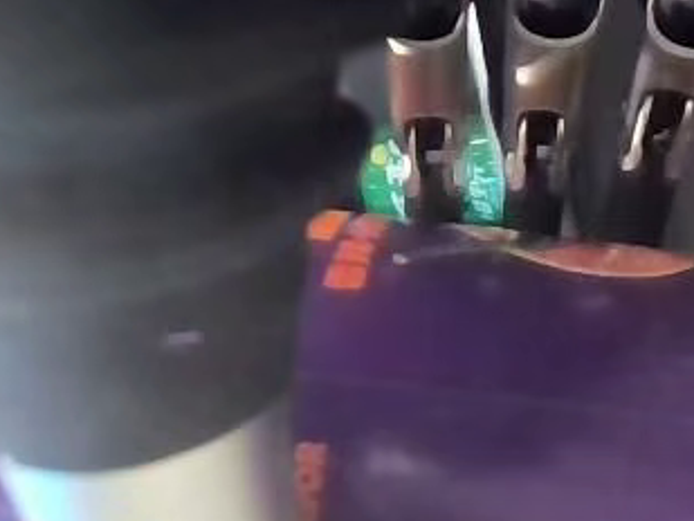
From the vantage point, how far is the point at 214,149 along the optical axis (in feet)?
0.164

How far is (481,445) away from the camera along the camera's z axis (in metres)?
0.084

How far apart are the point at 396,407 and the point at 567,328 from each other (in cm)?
2.7

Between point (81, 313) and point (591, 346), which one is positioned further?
point (591, 346)

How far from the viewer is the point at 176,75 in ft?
0.150

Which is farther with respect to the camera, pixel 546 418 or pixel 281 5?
pixel 546 418

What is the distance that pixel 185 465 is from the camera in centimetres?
6.3

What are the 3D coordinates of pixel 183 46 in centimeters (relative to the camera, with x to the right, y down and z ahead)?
(-1.0, -1.4, 4.5)

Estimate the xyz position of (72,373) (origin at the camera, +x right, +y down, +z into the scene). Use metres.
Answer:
(-0.022, 0.009, 0.057)

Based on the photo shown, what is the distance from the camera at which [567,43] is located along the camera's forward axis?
0.385 feet

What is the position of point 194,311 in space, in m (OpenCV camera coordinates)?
(-0.012, 0.004, 0.056)

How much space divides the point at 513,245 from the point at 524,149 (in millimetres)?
37

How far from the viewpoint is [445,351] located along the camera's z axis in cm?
9.1

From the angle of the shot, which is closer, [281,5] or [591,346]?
[281,5]

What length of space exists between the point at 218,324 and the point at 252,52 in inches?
0.89

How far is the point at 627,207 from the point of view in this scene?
0.135 metres

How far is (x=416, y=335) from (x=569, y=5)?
0.203ft

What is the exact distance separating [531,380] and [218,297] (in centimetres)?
4.8

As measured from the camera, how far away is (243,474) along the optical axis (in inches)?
2.62

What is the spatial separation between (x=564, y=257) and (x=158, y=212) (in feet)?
0.233

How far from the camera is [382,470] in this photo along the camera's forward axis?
8.6cm
